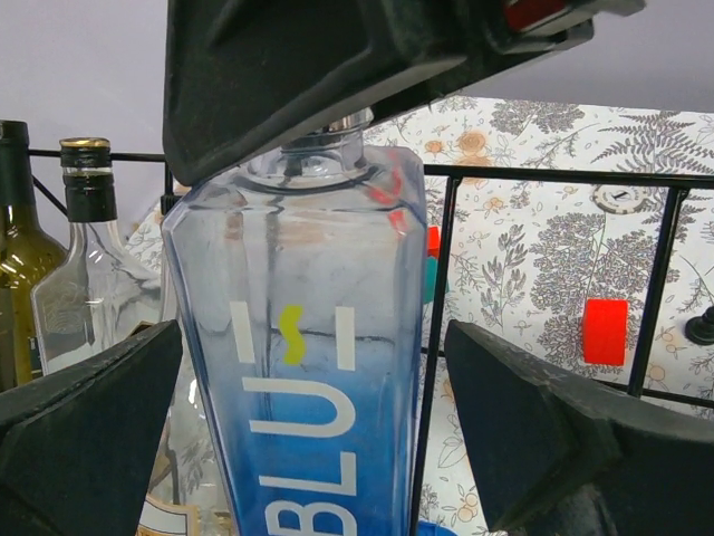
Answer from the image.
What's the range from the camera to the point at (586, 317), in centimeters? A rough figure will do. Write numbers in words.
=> thirty-six centimetres
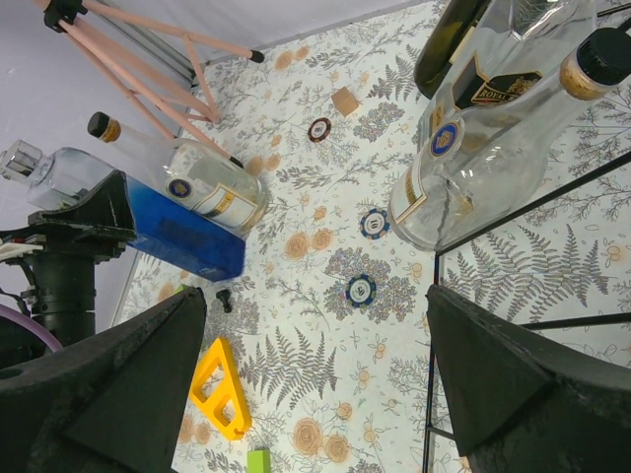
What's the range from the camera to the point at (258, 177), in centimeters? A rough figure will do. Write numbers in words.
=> sixty-eight centimetres
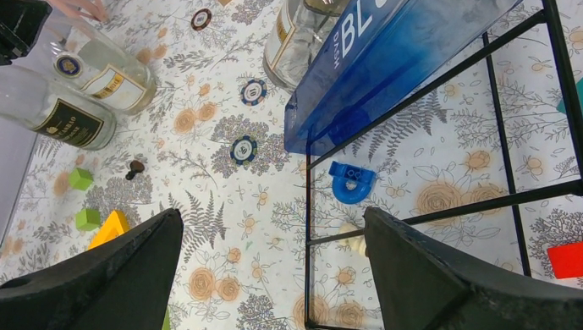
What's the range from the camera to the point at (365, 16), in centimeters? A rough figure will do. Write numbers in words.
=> twenty-four centimetres
